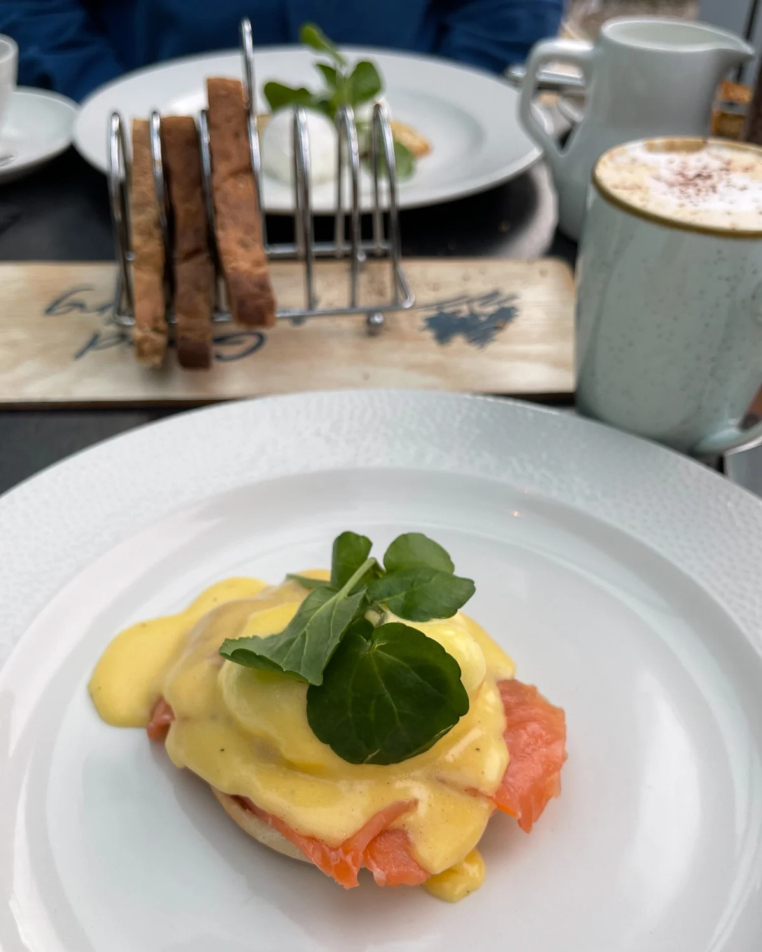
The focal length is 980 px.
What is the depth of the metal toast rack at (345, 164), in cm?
49.8
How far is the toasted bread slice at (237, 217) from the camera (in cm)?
46.8
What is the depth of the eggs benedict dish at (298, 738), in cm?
29.6
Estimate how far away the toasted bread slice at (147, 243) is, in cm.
46.2
